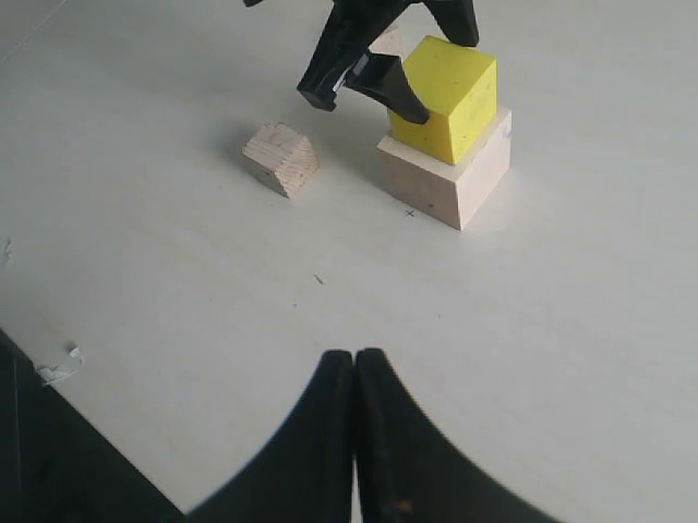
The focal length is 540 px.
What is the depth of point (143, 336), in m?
0.513
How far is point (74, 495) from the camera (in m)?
0.508
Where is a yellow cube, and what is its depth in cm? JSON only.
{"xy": [452, 76], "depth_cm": 38.8}
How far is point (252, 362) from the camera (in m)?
0.473
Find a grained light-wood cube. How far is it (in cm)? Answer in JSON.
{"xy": [447, 191], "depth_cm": 43.8}
